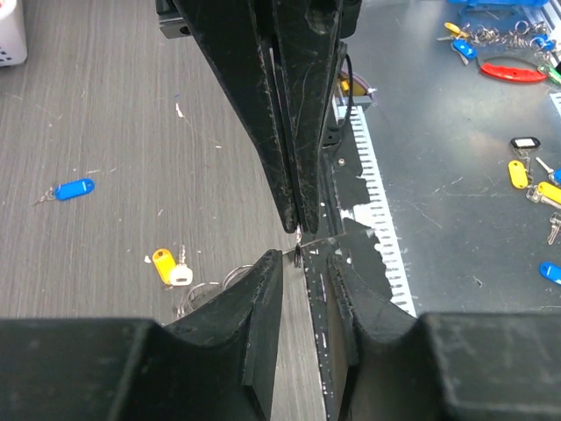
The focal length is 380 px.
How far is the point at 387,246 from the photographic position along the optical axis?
0.49 m

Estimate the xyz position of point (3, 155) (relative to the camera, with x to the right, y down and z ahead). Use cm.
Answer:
(-37.6, -7.5, 54.0)

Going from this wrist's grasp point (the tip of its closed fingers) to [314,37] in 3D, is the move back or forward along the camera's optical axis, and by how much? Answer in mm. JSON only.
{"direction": "back", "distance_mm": 47}

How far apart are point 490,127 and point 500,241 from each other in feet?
0.65

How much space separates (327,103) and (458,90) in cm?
59.5

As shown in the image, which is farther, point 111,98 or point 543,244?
point 111,98

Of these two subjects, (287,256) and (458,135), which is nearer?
(287,256)

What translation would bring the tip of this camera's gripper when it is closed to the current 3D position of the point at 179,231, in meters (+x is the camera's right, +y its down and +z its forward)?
(-0.138, 0.008, 0.348)

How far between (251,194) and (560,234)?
0.44 m

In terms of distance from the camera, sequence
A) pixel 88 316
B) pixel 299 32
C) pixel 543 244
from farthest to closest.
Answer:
pixel 543 244, pixel 88 316, pixel 299 32

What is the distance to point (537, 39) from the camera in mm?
667

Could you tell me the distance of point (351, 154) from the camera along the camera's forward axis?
55.2cm

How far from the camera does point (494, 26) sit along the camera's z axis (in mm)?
681

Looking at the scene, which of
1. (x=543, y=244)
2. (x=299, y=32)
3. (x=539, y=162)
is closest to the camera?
(x=299, y=32)

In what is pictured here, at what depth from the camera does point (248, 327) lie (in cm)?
7.7

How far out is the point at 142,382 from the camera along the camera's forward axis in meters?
0.04

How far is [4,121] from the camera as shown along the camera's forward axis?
0.56 m

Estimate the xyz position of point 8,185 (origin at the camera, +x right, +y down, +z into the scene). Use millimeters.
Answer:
(-356, -33, 520)

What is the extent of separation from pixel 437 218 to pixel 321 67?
45.4 centimetres

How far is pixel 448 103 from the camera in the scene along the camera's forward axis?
1.972 ft

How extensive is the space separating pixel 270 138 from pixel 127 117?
516mm

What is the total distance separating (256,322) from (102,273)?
445mm

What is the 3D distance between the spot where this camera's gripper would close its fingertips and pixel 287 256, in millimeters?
338

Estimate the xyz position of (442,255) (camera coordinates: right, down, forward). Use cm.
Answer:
(21.5, 6.0, 48.6)

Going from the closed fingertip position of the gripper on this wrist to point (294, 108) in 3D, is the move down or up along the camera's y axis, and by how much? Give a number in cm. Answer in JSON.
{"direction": "up", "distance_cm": 5.0}

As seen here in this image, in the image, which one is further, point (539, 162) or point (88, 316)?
point (539, 162)

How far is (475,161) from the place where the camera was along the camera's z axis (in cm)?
55.2
